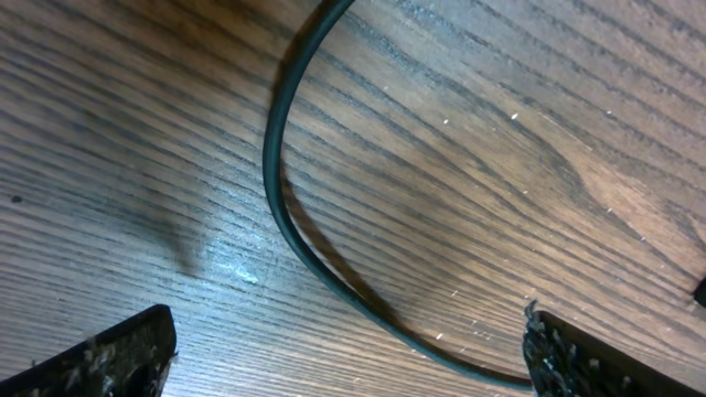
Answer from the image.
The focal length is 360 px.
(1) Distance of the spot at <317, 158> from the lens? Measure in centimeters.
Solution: Maybe 9.5 centimeters.
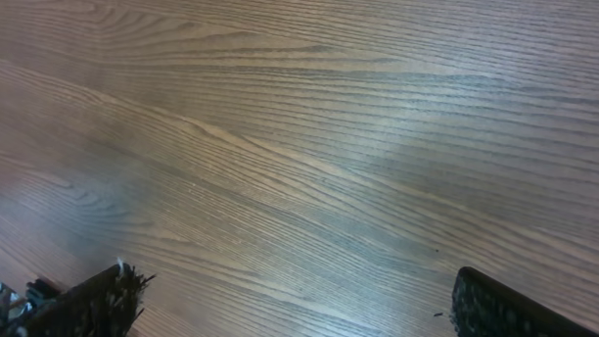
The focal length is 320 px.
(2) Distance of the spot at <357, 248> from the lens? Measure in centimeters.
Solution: Maybe 35.0 centimeters.
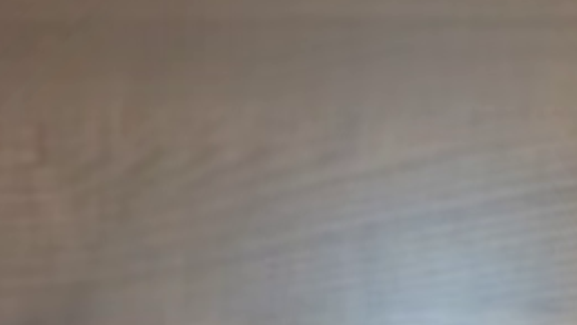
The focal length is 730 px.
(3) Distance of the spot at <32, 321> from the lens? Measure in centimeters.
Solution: Maybe 41.3 centimeters.
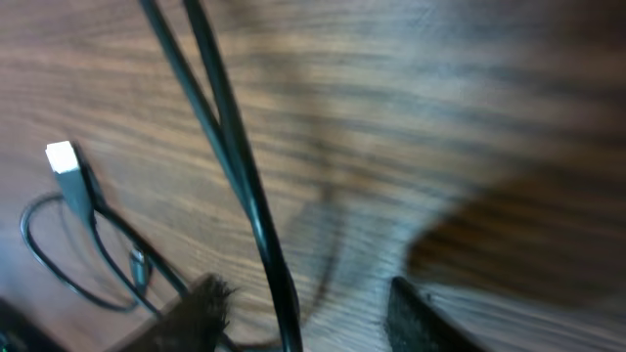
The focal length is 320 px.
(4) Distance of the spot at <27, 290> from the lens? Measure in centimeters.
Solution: Maybe 38.7 centimeters.
